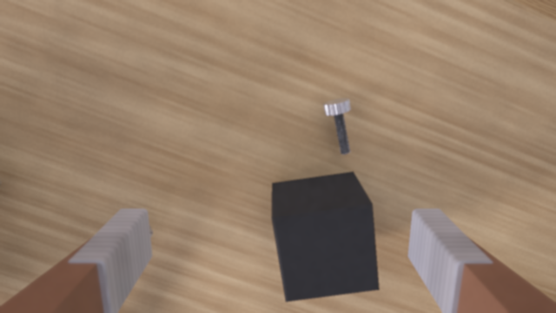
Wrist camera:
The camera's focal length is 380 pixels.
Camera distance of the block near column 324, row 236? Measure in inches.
4.9 in
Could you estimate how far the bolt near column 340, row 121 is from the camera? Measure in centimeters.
14.0 cm
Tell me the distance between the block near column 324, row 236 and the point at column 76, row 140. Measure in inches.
4.0 in
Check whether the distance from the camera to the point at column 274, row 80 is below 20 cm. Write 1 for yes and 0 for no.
1
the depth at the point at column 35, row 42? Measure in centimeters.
13.7 cm
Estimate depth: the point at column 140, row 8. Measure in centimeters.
13.4 cm
